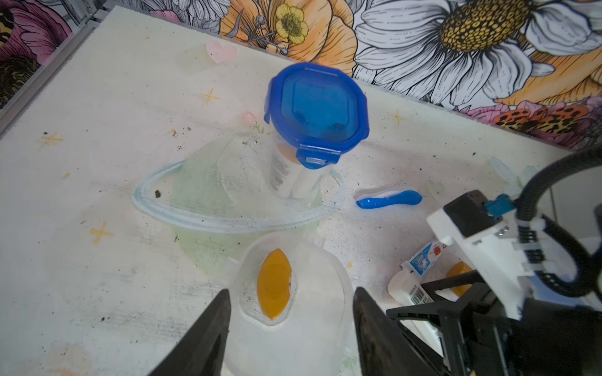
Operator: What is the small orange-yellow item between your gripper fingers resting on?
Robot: A whitish translucent piece
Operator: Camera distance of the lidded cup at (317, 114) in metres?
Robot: ~0.170 metres
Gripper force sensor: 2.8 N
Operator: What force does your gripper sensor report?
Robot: 2.8 N
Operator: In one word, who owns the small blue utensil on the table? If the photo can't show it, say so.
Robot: Unknown
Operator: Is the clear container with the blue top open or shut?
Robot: Shut, with its lid on
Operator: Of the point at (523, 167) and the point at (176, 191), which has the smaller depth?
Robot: the point at (176, 191)
